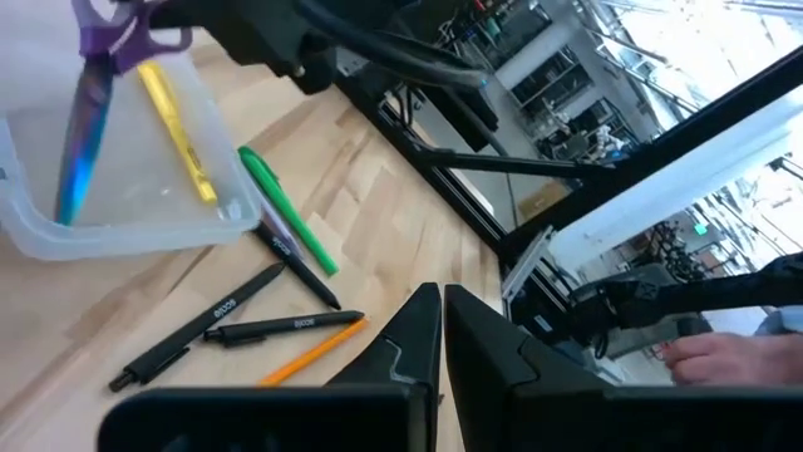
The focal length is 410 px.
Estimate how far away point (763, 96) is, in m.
0.54
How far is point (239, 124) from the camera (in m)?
0.38
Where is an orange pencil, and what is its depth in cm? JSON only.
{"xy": [305, 359], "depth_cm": 28.7}
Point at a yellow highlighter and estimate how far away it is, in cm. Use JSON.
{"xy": [152, 74], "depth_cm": 32.3}
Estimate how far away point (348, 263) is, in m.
0.40
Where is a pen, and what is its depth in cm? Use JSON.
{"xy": [171, 349], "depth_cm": 22.4}
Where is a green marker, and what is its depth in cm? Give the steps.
Pixel: (266, 180)
Opposite edges: (243, 146), (331, 274)
Size in the image = sqrt((331 - 243)**2 + (274 - 146)**2) = 155 px
True size ~ 14.0 cm
Distance from the camera = focal length * true size / size in the image = 410 * 14.0 / 155 = 37.0 cm
